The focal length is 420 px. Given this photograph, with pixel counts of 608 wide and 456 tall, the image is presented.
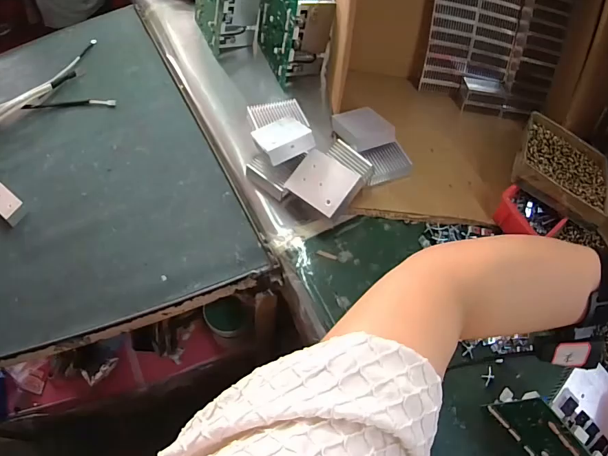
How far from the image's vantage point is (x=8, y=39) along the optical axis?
159.6 cm

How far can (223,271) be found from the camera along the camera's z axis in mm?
544

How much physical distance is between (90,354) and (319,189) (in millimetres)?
630

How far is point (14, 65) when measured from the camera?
730 millimetres

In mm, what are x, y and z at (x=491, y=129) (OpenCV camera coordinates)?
(352, -162, 708)

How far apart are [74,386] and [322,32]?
873mm

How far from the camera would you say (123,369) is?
0.810 m

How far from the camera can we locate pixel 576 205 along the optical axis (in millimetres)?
531

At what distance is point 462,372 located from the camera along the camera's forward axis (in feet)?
1.604

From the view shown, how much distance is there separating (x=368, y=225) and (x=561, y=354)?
335 millimetres

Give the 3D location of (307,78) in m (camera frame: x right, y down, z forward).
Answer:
(0.014, -0.282, 0.777)

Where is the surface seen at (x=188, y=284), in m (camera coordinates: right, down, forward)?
(-0.146, 0.074, 0.529)

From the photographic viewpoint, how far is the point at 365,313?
280 millimetres

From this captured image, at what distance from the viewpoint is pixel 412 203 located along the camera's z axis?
1.995 feet

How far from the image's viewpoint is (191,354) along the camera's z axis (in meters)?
0.818
